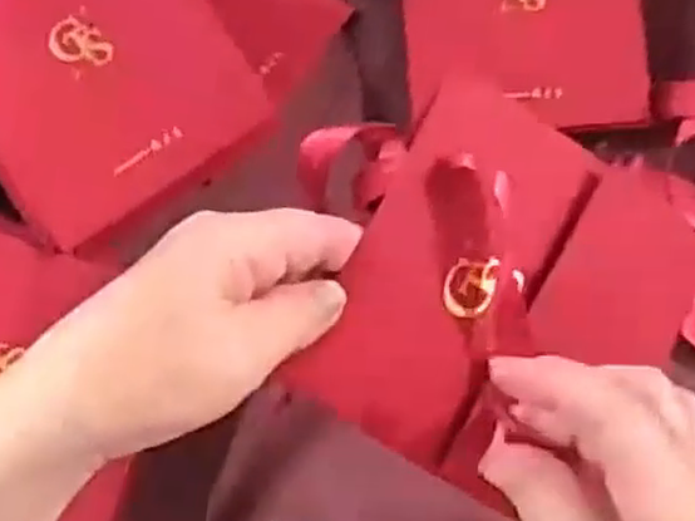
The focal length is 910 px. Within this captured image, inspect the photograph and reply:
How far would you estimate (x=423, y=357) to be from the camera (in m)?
0.336

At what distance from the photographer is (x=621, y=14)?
0.553 metres

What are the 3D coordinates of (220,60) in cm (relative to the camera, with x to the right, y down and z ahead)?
(-7.0, -11.0, 50.3)

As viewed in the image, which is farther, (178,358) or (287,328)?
(287,328)

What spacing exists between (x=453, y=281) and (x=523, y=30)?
0.279 m

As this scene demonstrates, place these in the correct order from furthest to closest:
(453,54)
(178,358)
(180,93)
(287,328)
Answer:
(453,54) > (180,93) > (287,328) > (178,358)

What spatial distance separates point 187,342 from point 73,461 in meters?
0.051

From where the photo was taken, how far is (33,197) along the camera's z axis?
1.634 feet

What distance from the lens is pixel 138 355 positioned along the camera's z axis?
275 millimetres

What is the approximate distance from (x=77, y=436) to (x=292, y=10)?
36.9 cm

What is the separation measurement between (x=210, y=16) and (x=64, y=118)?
0.096m

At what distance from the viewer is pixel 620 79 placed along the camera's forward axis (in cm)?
54.4

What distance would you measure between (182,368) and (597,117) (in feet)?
1.142

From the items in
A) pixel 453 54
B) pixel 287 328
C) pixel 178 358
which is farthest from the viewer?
pixel 453 54

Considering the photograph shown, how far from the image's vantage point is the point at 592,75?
549mm

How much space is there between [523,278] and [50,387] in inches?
7.08

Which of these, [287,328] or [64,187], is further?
[64,187]

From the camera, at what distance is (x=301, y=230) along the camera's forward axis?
11.98 inches

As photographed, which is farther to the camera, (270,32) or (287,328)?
(270,32)

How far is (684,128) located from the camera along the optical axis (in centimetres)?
54.0

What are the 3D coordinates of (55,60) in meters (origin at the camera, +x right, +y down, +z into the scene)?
(-0.157, -0.107, 0.489)

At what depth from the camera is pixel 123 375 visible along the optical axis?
0.273 metres

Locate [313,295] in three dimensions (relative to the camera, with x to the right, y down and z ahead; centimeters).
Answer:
(-1.2, 1.2, 31.6)
